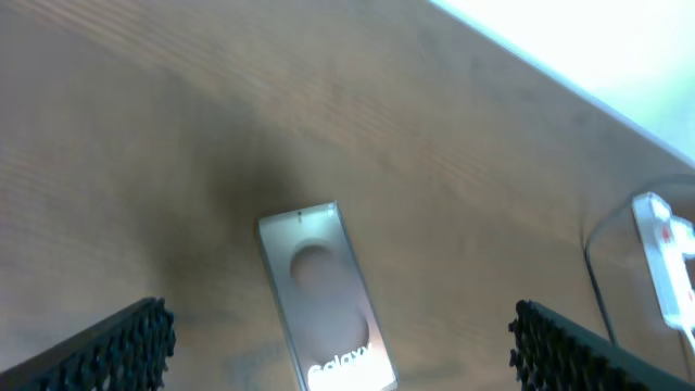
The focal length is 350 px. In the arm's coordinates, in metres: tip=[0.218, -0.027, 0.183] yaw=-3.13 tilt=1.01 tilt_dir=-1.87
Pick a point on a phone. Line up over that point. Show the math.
Phone: pixel (341, 357)
Going straight down, the gripper lands at: (227, 355)
Gap right in the image ≈ 0.087 m
Gap up in the image ≈ 0.002 m
Image right, in the arm's axes = (cos(yaw), sin(yaw)) = (cos(-3.13), sin(-3.13)) = (-1.000, -0.012)
Image up, in the arm's axes = (-sin(yaw), cos(yaw)) = (0.012, -1.000)
Move = gap right * image right + gap up * image up = 0.087 * (-1.000, -0.012) + 0.002 * (0.012, -1.000) = (-0.087, -0.003) m
New position = tip + move = (0.218, -0.027) + (-0.087, -0.003) = (0.131, -0.030) m
Length of the move = sqrt((-0.087)^2 + (-0.003)^2) = 0.087 m
Lined up before moving (within 0.02 m)? 0.087 >= 0.02, so no
